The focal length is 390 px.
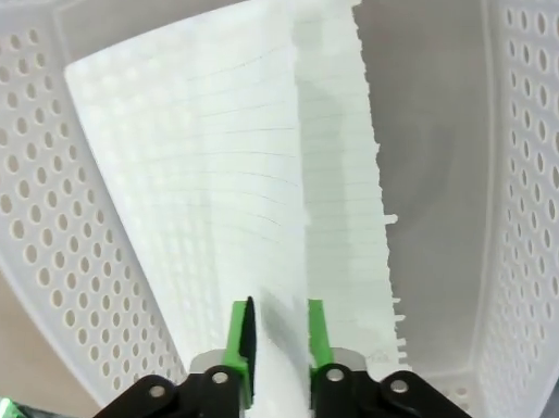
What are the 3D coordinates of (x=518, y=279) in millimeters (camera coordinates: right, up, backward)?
(106, -31, -151)

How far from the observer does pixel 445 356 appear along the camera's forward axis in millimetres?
220

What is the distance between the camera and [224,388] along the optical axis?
0.09 meters

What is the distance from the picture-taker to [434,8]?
129 mm

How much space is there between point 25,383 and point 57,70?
367 mm

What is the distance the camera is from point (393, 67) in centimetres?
14.4

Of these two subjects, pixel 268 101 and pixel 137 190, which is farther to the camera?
pixel 137 190

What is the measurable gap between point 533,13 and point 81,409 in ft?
1.55

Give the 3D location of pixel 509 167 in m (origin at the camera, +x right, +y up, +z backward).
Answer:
(0.097, 0.018, -0.147)

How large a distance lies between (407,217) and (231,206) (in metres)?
0.08

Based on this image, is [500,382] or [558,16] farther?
[500,382]

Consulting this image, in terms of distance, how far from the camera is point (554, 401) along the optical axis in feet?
4.48

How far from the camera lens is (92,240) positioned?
179mm

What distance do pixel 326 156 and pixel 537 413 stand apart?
0.508 ft

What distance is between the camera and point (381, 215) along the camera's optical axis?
0.581 feet

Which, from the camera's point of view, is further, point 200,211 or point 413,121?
point 200,211

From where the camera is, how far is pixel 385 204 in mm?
174
